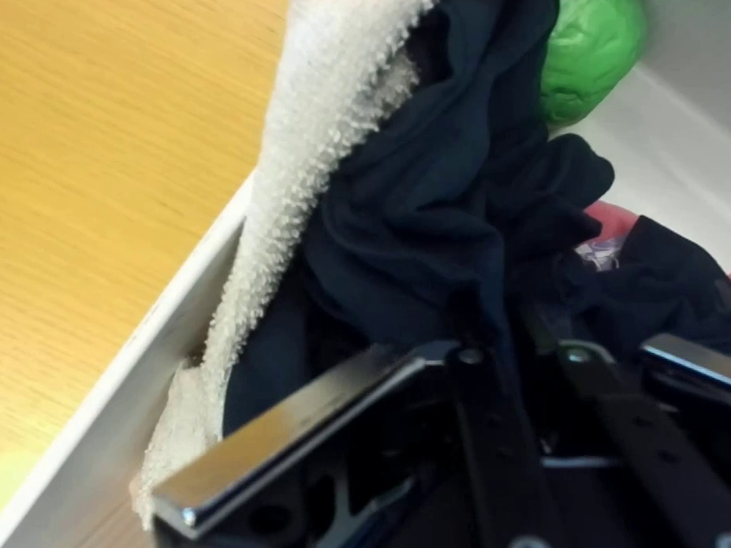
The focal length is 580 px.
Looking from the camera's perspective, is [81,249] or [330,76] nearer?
[330,76]

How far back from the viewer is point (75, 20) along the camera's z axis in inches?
13.08

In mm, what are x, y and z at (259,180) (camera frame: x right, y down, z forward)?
(-28, -25, 157)

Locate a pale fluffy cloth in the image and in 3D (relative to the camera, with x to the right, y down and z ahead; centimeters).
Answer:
(316, 107), at (-1.2, -4.2, 14.5)

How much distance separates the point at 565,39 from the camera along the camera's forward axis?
23.7cm

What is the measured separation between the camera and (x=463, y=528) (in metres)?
0.082

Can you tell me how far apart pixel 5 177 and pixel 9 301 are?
70 millimetres

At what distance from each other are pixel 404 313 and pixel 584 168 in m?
0.126

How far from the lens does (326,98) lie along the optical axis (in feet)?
0.473

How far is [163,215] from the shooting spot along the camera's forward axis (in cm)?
33.3

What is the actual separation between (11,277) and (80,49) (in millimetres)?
134

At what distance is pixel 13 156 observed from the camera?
0.336 m

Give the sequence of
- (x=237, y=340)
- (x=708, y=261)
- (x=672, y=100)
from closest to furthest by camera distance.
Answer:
(x=237, y=340), (x=708, y=261), (x=672, y=100)

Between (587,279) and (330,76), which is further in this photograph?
(587,279)

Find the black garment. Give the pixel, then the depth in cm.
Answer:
[427,226], 16.3 cm

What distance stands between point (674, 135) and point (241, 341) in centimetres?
26.5

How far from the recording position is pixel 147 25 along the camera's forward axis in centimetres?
33.0

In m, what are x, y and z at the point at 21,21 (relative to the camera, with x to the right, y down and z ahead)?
(-0.191, -0.141, 0.334)

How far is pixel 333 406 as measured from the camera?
0.108 m
